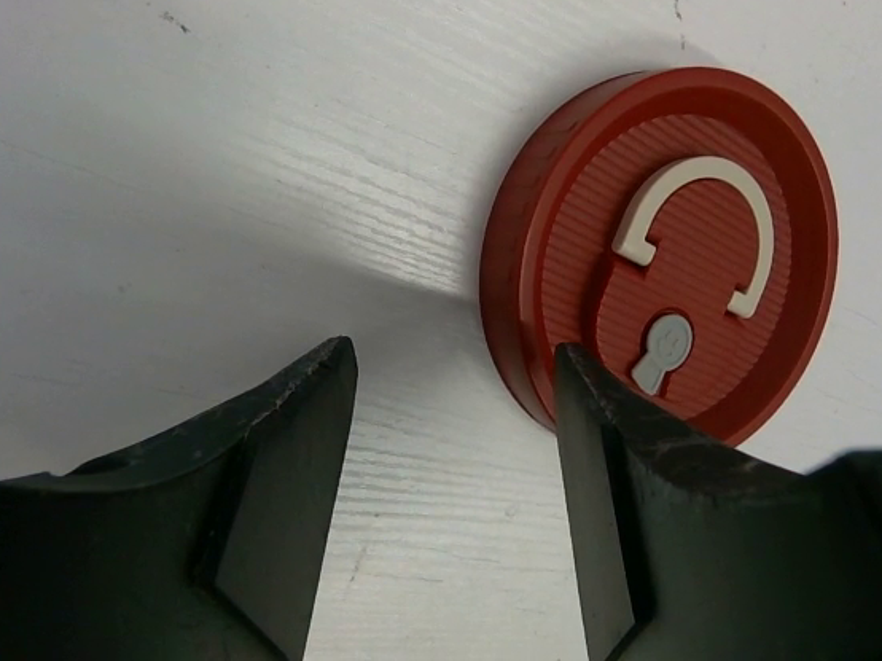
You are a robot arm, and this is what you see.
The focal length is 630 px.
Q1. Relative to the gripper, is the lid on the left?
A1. no

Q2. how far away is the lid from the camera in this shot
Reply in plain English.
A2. 17.0 cm or so.

